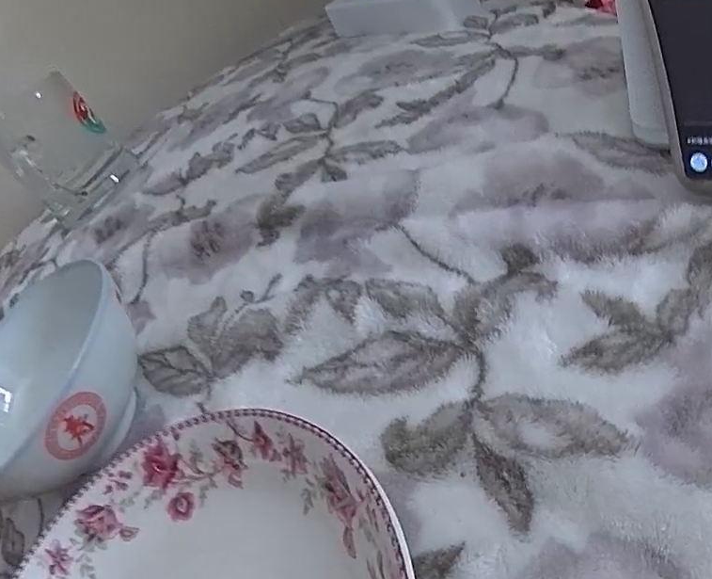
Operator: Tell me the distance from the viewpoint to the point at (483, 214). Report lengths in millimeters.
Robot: around 218 millimeters
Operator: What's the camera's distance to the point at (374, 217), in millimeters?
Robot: around 245 millimeters
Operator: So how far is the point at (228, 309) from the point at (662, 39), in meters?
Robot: around 0.207 meters
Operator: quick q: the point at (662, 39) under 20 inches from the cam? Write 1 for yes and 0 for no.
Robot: 1
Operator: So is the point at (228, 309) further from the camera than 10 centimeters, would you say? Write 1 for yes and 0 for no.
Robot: 1
